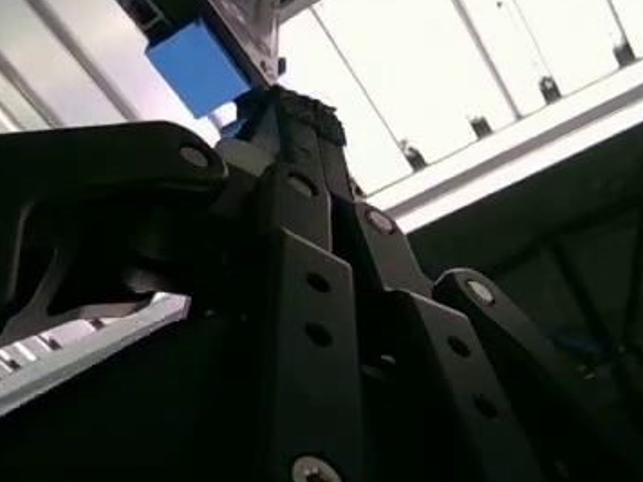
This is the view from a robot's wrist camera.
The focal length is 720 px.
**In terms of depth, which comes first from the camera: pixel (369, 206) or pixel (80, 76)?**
pixel (369, 206)

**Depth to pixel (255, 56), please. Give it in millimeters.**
211

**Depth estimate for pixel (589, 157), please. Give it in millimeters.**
1369

